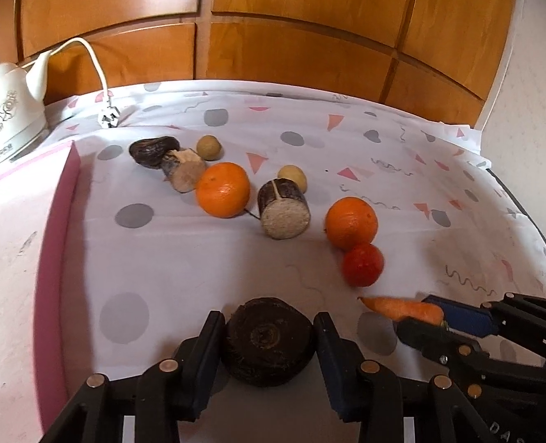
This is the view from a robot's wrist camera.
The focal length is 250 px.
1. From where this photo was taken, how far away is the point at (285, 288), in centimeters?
The depth is 14.8 centimeters.
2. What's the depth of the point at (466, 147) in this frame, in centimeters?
It's roughly 47.2 centimeters from the lens.
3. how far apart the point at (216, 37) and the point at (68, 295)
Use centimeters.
roughly 43.4 centimeters
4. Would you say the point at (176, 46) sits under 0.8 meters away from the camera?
Yes.
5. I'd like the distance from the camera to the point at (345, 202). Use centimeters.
Roughly 17.1 centimeters.
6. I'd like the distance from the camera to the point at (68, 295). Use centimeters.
About 11.1 centimeters from the camera.
